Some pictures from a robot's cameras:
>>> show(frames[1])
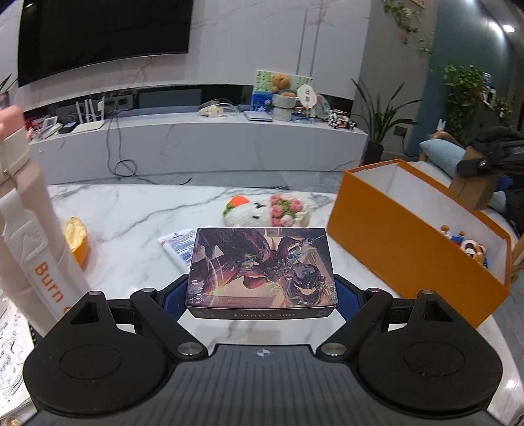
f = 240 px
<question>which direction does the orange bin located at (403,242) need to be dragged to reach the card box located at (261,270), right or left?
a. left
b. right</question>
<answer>a. left</answer>
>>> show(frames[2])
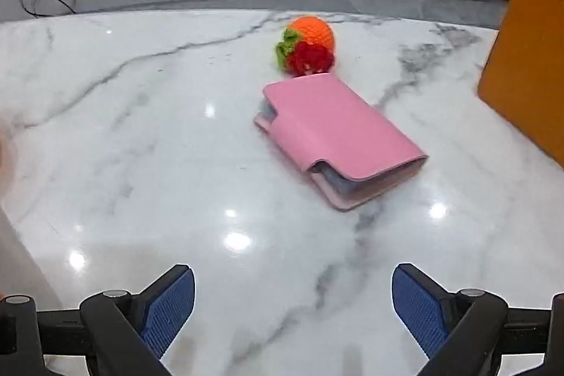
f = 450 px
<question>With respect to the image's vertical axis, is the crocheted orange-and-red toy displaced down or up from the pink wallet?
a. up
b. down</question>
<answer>a. up</answer>
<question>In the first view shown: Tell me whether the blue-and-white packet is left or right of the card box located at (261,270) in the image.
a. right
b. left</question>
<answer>b. left</answer>
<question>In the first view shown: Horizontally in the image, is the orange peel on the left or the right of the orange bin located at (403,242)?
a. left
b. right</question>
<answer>a. left</answer>
